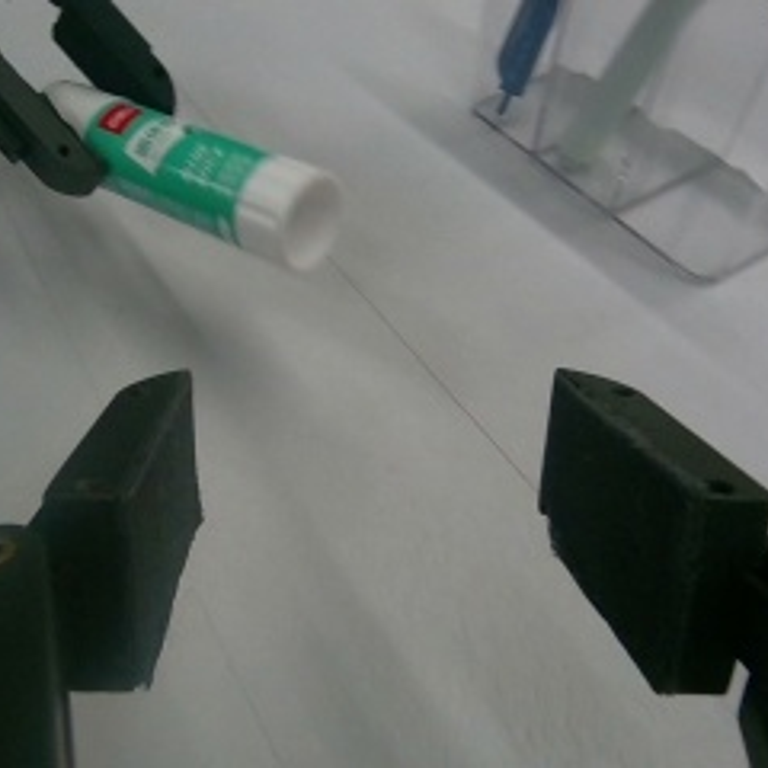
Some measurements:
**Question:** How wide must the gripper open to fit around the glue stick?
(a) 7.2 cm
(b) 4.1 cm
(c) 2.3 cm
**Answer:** c

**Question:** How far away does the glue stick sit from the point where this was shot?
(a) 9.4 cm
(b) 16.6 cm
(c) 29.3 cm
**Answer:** b

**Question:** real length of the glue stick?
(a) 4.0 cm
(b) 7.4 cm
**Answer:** b

